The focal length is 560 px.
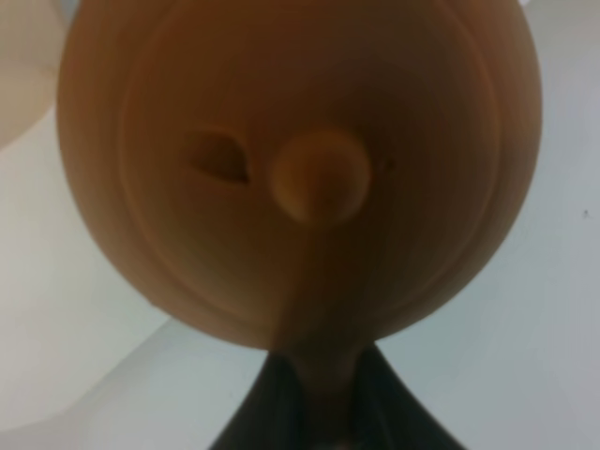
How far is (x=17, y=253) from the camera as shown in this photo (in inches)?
11.82

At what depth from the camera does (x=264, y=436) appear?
0.084 meters

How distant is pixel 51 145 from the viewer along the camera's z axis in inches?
9.48

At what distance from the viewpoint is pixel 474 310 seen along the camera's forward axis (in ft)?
0.990

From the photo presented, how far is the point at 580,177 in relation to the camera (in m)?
0.288

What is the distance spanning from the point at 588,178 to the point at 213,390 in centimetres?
23.4

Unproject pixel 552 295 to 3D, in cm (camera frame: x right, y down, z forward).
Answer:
(12.9, 3.4, 29.0)

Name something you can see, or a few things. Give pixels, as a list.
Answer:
- brown teapot [300, 169]

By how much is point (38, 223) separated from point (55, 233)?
0.015m

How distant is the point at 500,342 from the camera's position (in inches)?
11.90

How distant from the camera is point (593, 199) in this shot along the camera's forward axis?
286 millimetres

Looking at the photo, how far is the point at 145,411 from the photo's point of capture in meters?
0.349

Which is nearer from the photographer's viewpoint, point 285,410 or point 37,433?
point 285,410

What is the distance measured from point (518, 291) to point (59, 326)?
0.261m

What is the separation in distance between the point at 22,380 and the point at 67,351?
0.036 metres

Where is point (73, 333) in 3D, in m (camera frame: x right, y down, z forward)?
(-0.135, 0.063, 0.343)

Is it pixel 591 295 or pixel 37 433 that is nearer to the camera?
pixel 591 295

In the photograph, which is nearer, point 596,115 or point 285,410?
point 285,410
